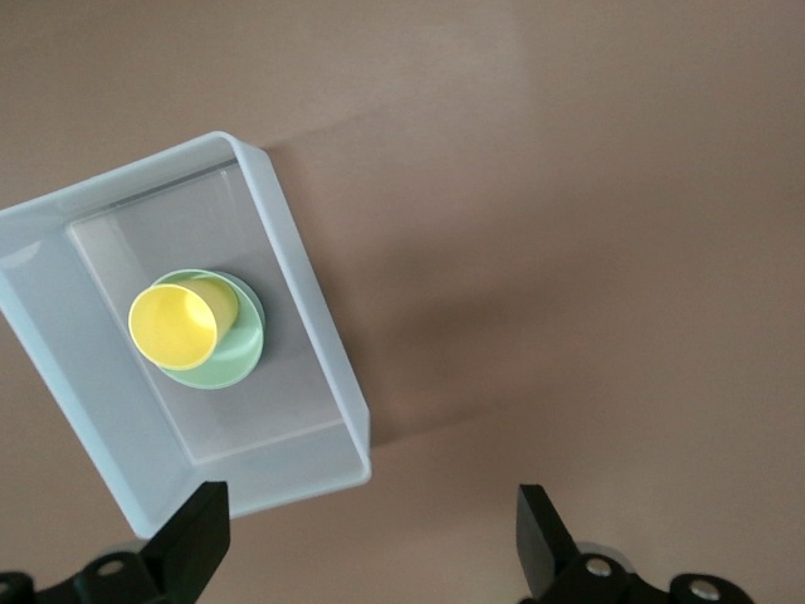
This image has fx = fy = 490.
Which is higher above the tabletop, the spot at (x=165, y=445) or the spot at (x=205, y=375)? The spot at (x=205, y=375)
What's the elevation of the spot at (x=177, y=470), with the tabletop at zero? 2.5 cm
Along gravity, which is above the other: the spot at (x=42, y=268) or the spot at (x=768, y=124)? The spot at (x=42, y=268)
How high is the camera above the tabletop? 48.0 cm
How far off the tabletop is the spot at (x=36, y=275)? 5.4 cm
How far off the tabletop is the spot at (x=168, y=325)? 7.5 cm
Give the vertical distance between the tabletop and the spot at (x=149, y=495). 8.1 cm
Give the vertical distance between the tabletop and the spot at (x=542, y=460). 0.0 cm
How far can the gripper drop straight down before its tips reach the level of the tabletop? 34.1 cm
